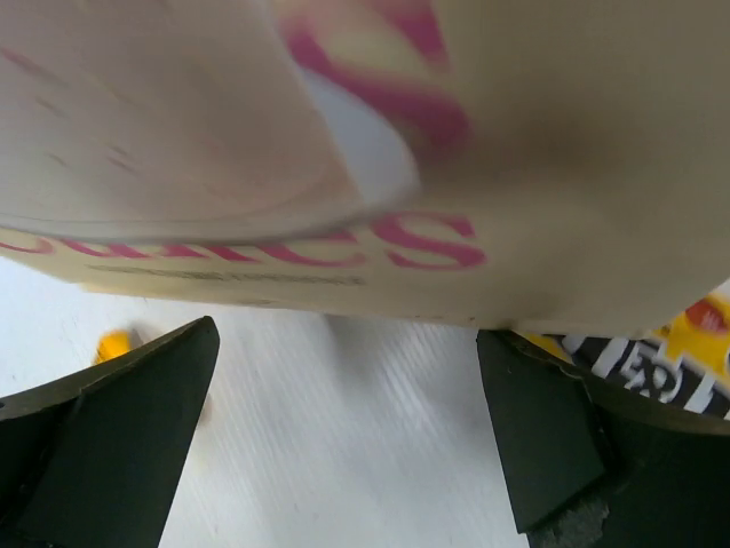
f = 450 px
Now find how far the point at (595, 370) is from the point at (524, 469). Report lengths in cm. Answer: 6.4 cm
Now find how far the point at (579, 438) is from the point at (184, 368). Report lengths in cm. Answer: 9.9 cm
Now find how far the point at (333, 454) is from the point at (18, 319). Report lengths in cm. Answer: 21.1 cm
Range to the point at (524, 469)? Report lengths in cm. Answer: 10.9 cm
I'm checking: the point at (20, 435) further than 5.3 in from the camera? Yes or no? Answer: no
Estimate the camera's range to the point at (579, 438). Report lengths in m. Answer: 0.081 m
